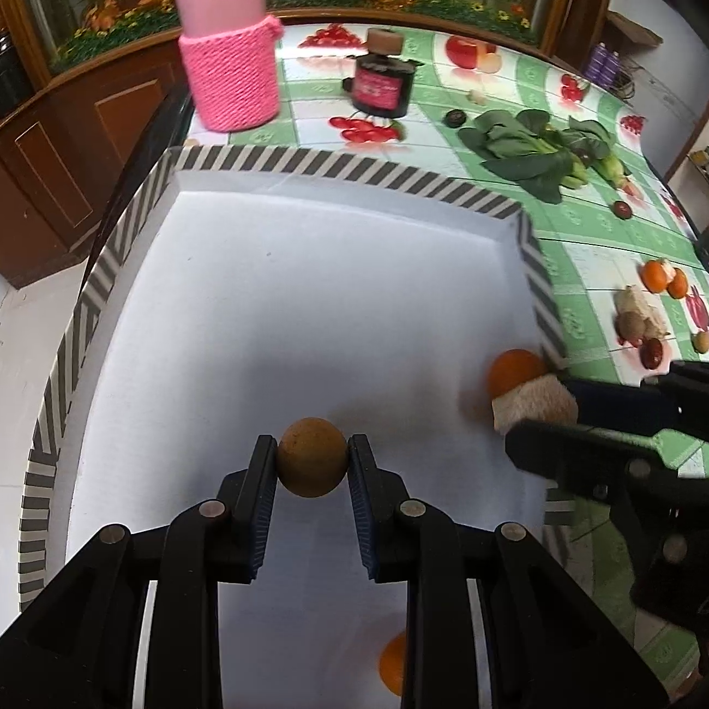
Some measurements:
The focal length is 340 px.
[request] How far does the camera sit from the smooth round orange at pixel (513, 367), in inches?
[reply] about 5.2 inches
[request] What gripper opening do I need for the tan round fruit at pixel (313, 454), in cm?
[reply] about 2.4 centimeters
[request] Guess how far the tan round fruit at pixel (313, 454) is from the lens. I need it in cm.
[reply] about 10.8 centimeters
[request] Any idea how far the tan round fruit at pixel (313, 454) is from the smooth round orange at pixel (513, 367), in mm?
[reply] about 98 millimeters
